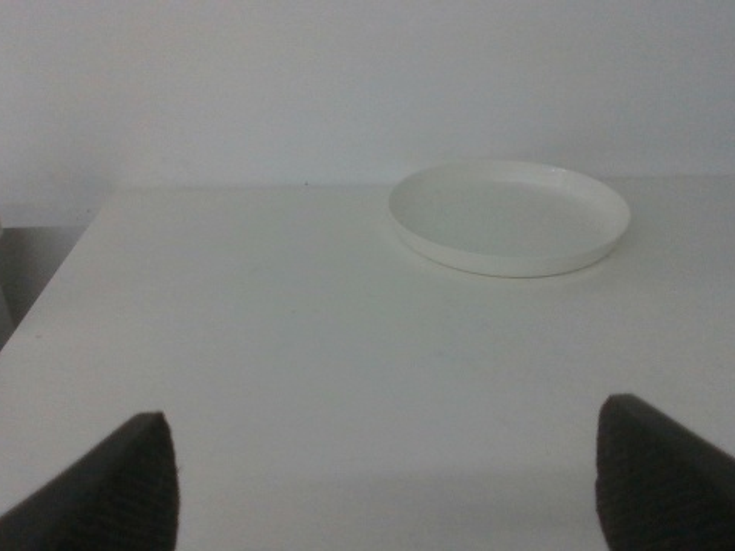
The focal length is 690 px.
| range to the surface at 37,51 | 58.1 cm. |
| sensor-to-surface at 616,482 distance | 11.0 cm. |
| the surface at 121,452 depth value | 9.8 cm. |
